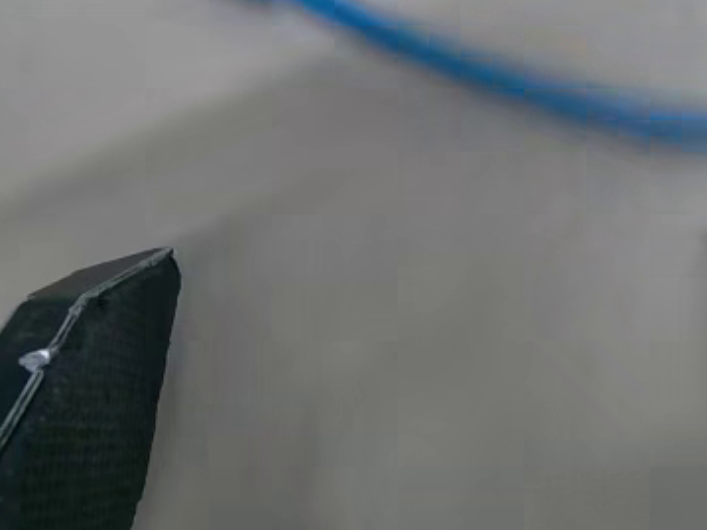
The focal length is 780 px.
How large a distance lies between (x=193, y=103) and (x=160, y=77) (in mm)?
10

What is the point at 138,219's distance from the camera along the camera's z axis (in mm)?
121

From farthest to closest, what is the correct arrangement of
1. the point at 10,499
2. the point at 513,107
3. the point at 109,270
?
the point at 513,107, the point at 109,270, the point at 10,499

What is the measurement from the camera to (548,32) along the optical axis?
13.3 centimetres

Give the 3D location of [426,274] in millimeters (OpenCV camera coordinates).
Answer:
(10, 1, 110)

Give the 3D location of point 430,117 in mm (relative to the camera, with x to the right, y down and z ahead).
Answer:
(13, -24, 126)

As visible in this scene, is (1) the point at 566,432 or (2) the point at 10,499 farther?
(1) the point at 566,432

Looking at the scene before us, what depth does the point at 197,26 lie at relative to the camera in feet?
0.479

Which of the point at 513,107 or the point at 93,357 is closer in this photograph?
the point at 93,357

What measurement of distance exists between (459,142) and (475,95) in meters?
0.011

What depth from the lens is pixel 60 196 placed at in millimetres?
126

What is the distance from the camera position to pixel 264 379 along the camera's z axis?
0.103 m

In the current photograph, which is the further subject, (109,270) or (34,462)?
(109,270)

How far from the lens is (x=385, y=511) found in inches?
3.65

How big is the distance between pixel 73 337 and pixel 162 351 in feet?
0.084

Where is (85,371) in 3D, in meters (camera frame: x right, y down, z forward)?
(-0.025, 0.010, 0.076)

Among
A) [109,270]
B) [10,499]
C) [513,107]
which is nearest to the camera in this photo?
[10,499]

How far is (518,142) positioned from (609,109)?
16mm

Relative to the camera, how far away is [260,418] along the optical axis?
10.0 centimetres

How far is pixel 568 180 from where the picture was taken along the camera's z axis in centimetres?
11.5

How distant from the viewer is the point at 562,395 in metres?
0.098

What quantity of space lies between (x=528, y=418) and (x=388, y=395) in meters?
0.018

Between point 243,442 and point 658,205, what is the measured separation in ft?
0.218
